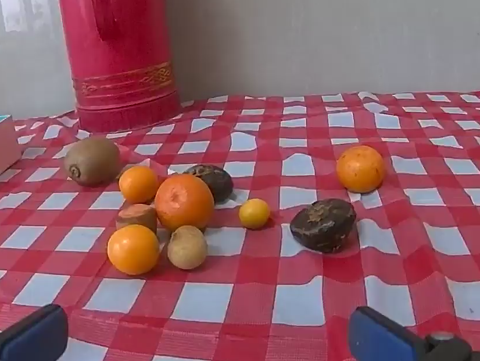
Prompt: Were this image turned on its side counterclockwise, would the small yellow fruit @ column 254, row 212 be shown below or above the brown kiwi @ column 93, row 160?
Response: above

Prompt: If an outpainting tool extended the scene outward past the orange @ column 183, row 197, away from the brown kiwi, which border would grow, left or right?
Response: right

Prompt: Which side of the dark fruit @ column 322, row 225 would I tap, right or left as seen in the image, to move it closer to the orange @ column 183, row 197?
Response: right

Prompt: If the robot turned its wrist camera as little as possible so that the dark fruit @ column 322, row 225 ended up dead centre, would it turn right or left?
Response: right

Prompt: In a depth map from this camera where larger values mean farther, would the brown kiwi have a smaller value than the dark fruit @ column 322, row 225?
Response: no

